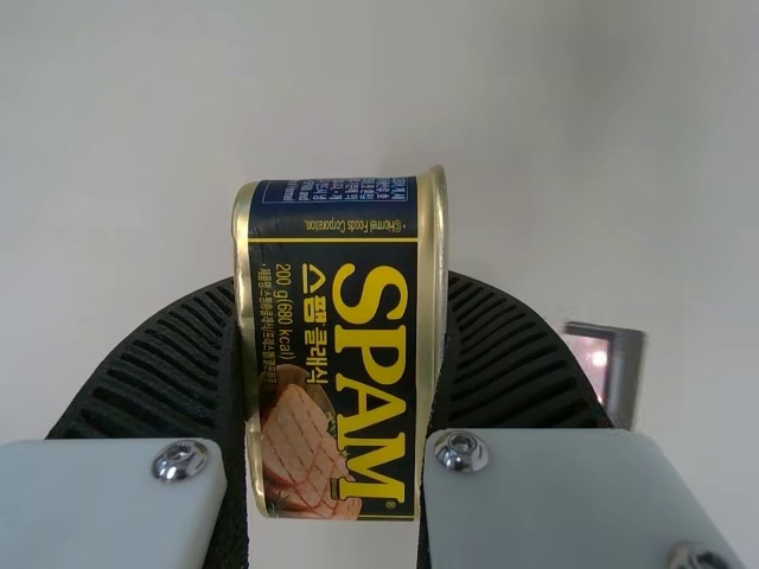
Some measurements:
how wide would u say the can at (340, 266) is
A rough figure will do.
0.04 meters
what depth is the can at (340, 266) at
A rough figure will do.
0.10 meters
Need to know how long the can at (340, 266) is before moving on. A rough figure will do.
0.08 meters
